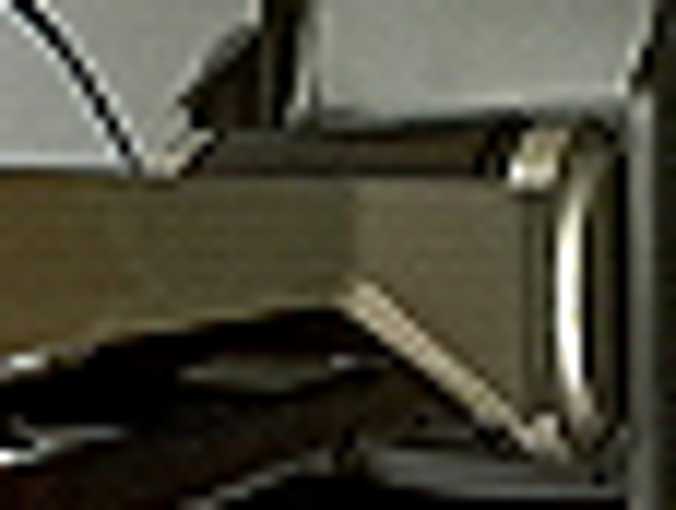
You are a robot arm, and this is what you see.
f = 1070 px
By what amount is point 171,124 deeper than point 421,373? The gap is 21.2 centimeters.
